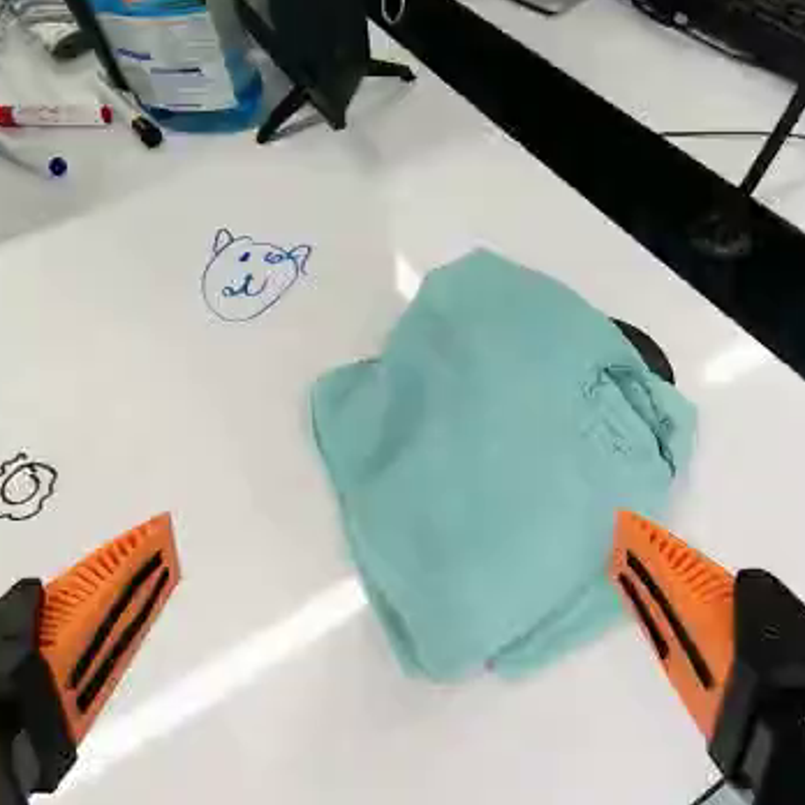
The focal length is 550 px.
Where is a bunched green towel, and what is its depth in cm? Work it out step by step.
Pixel: (498, 463)
Opposite edges: (368, 597), (631, 340)
Apparent size = sqrt((631 - 368)**2 + (597 - 340)**2) = 368 px
Actual size ~ 20.1 cm
Distance from the camera = focal length * actual size / apparent size = 550 * 20.1 / 368 = 30.0 cm
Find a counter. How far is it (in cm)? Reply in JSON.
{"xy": [255, 799], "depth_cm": 25.0}
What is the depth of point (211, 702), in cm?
27.2
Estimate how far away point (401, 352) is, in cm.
32.5
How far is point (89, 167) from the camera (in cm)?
48.3
